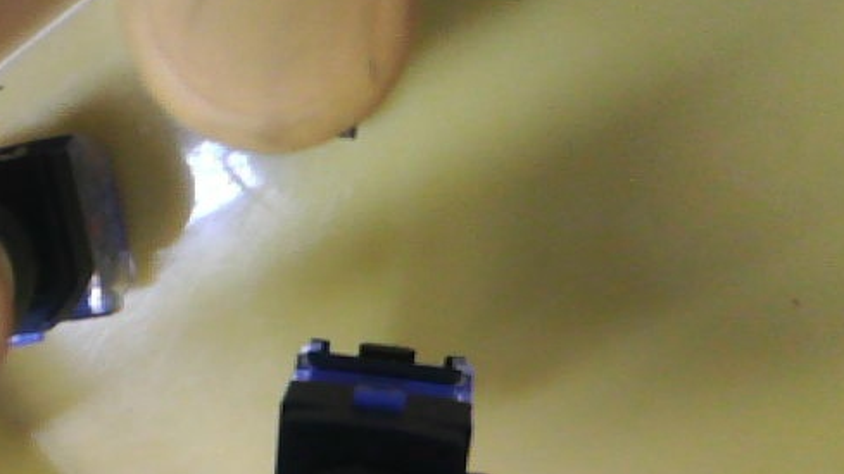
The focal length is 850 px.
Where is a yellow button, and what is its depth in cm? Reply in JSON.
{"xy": [270, 30], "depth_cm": 10.7}
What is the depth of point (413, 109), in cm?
18.5
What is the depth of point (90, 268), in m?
0.168
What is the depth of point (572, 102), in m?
0.184
